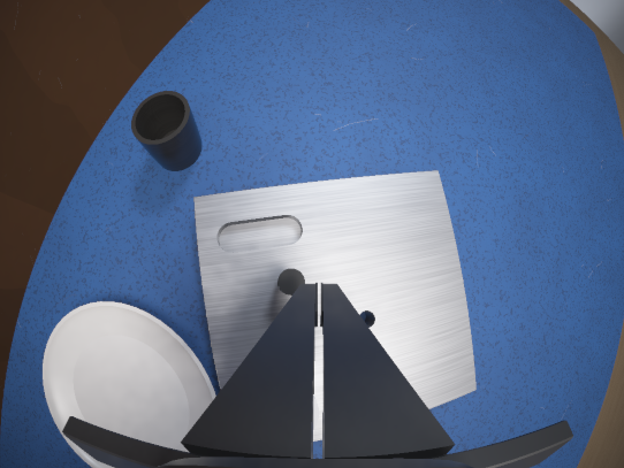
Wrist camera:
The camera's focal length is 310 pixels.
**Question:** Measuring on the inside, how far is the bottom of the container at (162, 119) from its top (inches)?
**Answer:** 1.7 inches.

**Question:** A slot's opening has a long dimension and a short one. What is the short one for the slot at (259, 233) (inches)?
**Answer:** 0.7 inches.

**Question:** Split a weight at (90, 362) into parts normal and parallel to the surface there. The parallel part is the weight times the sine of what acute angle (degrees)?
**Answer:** 0 deg.

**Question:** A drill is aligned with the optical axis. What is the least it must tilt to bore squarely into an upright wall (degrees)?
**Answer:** 77 deg.

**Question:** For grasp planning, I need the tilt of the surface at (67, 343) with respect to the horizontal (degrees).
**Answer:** 26 deg.

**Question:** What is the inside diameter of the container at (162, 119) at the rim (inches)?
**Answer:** 1.3 inches.

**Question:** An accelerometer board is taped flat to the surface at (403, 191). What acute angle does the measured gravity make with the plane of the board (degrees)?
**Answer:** 90 deg.

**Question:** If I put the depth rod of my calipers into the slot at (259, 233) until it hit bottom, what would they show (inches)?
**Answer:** 0.3 inches.

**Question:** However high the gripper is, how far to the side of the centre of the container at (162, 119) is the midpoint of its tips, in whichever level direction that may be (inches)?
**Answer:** 5.2 inches.

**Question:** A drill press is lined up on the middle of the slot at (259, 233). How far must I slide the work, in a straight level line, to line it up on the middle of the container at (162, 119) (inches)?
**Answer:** 3.6 inches.

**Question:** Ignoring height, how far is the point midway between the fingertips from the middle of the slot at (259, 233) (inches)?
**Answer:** 1.6 inches.

